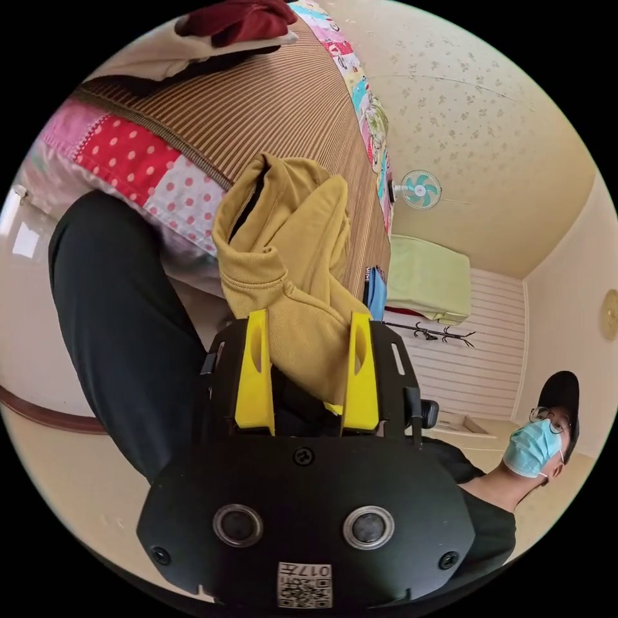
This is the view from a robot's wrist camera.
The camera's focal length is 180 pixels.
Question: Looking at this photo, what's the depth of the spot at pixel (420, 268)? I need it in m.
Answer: 2.0 m

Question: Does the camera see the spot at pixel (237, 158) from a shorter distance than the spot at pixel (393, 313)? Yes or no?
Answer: yes

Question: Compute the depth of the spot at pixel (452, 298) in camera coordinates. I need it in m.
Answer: 1.8 m

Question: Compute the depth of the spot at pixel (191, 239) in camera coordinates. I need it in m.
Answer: 0.2 m

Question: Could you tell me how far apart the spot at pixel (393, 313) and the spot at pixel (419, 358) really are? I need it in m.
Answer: 0.7 m

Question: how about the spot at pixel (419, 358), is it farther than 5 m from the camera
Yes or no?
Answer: no

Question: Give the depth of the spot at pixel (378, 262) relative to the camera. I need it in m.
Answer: 1.0 m

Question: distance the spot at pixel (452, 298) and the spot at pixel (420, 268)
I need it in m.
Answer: 0.5 m

